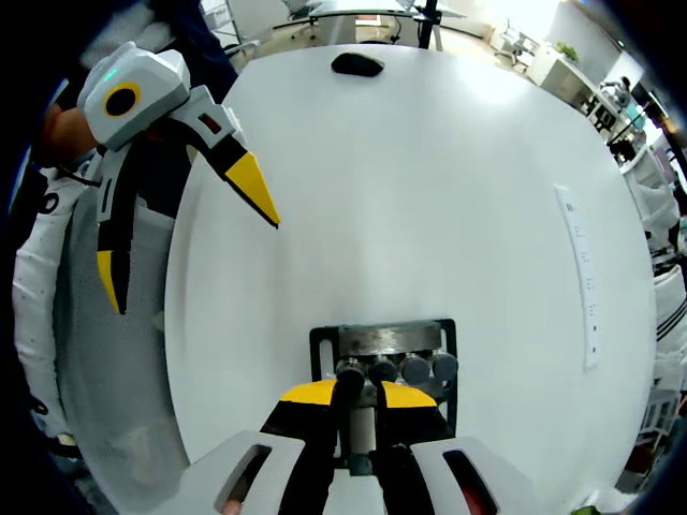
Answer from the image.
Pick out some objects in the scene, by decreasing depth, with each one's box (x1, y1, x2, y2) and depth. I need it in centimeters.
1. metal cylinder: [349, 407, 376, 455], 16.2 cm
2. metal cylinder: [367, 355, 398, 384], 14.0 cm
3. metal cylinder: [430, 350, 458, 381], 13.7 cm
4. metal cylinder: [400, 353, 430, 385], 13.6 cm
5. metal cylinder: [336, 357, 365, 395], 13.6 cm

